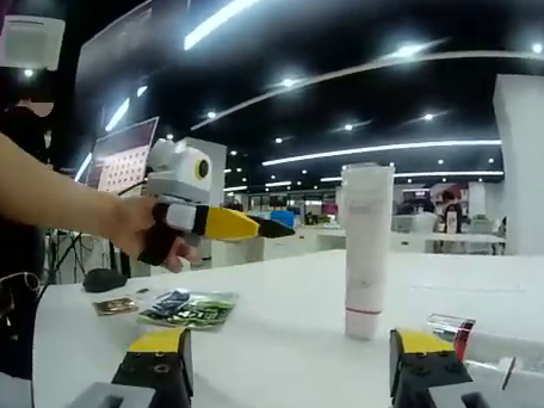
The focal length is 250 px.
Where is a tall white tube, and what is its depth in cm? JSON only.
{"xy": [369, 181], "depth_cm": 25.5}
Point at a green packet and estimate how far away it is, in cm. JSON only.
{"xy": [193, 309], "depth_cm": 32.3}
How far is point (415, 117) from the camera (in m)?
3.647
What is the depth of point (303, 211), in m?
5.014
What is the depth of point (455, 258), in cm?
81.4
